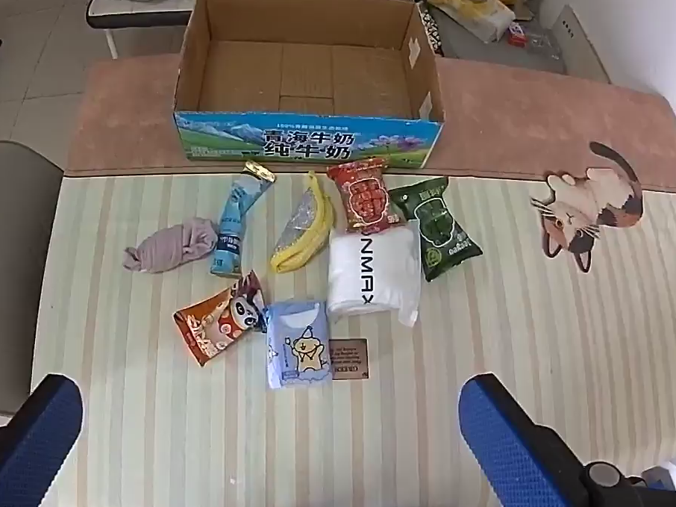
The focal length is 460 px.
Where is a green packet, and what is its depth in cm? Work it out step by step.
Position in the image: (446, 245)
Endpoints: (415, 184), (454, 266)
Apparent size = √((454 - 415)² + (266 - 184)²) = 91 px
Real size ≈ 11.6 cm
Depth = focal length × real size / apparent size = 460 × 11.6 / 91 = 58.6 cm
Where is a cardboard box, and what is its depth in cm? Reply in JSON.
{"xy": [310, 77], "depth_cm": 68.7}
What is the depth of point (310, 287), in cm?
56.6
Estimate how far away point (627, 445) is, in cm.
46.6
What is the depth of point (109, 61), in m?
0.717
